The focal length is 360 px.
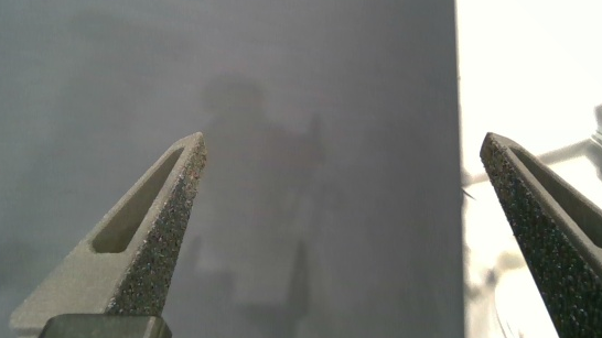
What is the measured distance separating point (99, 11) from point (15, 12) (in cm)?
7.0

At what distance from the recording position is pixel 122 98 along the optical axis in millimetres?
348

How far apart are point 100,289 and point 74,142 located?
31.1cm

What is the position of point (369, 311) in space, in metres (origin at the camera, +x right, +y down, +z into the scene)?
(0.071, 0.146, 0.368)

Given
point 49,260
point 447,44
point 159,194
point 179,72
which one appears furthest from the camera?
point 447,44

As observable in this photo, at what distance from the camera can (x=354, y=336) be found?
358 millimetres

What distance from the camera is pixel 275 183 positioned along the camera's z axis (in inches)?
14.58

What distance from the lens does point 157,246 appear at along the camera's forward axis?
0.087 m

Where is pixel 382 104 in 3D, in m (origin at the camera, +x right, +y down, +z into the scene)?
(0.098, -0.078, 0.426)

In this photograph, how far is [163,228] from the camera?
0.298ft

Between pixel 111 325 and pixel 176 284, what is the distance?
0.284m

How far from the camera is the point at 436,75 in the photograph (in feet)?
1.507

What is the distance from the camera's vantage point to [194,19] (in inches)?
15.19

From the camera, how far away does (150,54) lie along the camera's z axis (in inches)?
14.35

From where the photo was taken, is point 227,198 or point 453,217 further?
point 453,217

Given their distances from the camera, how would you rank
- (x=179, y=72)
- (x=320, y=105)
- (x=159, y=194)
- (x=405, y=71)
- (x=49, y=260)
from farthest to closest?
(x=405, y=71)
(x=320, y=105)
(x=179, y=72)
(x=49, y=260)
(x=159, y=194)

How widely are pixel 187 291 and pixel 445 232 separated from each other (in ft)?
0.936

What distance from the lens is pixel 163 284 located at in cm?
9.2

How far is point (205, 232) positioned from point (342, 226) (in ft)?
0.456

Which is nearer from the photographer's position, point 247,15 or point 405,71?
point 247,15

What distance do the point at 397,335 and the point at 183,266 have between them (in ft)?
0.741

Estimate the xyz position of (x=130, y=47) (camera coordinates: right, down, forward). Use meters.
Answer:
(-0.171, -0.122, 0.360)

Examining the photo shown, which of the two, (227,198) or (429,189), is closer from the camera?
(227,198)
